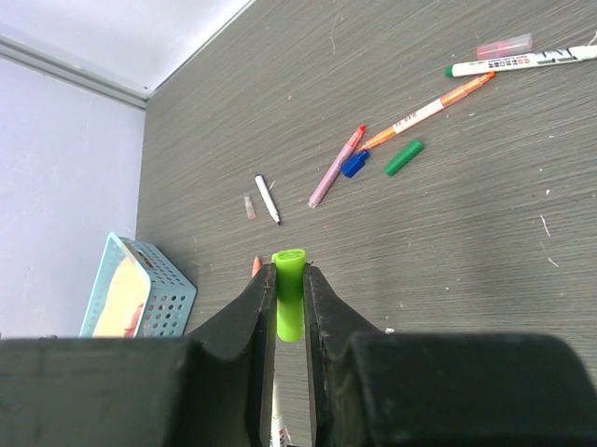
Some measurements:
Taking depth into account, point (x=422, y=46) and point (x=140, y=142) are 727 mm apart.
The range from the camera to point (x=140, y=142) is 885 mm.
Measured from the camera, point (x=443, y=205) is 316 mm away.
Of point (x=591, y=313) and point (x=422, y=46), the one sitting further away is point (x=422, y=46).
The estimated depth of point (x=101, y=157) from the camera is 811 mm.
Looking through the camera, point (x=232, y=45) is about 615 mm away.
